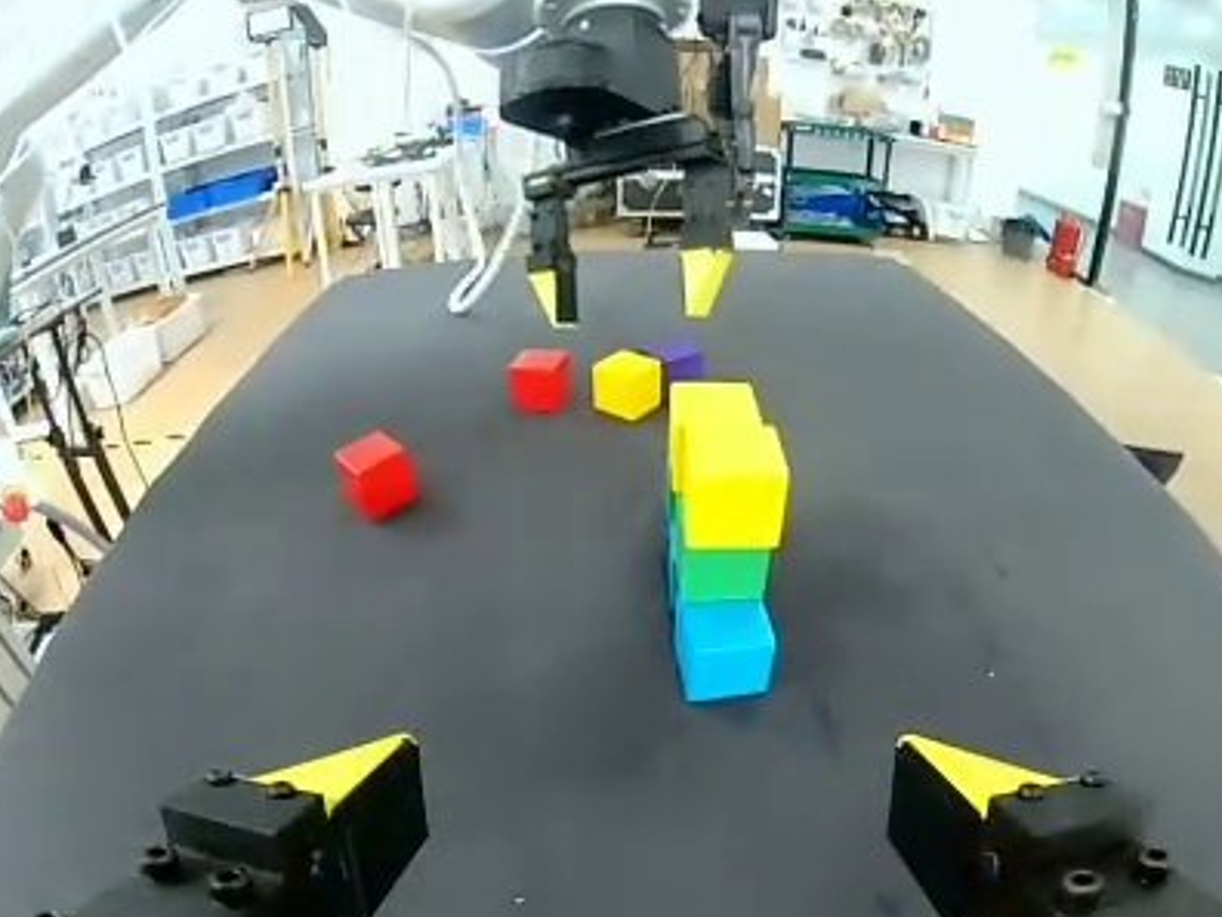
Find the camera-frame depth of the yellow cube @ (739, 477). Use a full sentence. The distance from the camera to the yellow cube @ (739, 477) is 19 centimetres.
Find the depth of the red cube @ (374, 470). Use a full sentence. The distance from the camera to the red cube @ (374, 470) is 30 centimetres.
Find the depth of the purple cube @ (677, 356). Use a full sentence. The distance from the camera to the purple cube @ (677, 356) is 40 centimetres.
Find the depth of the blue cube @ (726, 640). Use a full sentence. The distance from the camera to the blue cube @ (726, 640) is 22 centimetres.
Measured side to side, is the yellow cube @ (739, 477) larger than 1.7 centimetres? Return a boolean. true
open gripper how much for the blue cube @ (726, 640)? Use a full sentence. A gripper closing on the blue cube @ (726, 640) needs an opening of about 3 centimetres.
